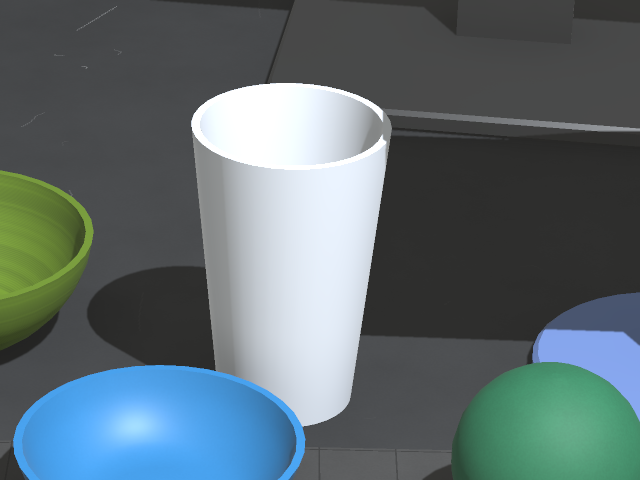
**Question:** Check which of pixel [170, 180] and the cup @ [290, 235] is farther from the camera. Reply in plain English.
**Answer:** Between pixel [170, 180] and the cup @ [290, 235], the object deeper in the scene is pixel [170, 180].

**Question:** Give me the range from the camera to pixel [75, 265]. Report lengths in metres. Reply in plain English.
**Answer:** Measured from the camera, pixel [75, 265] is 0.998m away.

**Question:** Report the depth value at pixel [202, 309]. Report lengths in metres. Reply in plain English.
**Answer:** The picture puts pixel [202, 309] at a depth of 1.056m.

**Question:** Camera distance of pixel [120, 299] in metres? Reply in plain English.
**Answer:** In camera coordinates, pixel [120, 299] has a depth of 1.062m.

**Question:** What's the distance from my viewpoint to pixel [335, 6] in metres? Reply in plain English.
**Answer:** The camera is separated from pixel [335, 6] by 1.306m.

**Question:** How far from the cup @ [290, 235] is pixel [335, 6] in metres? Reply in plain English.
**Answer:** Pixel [335, 6] and the cup @ [290, 235] sit about 0.390m from each other.

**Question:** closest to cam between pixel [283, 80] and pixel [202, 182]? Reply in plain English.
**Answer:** Between pixel [283, 80] and pixel [202, 182], the one more in the foreground is pixel [202, 182].

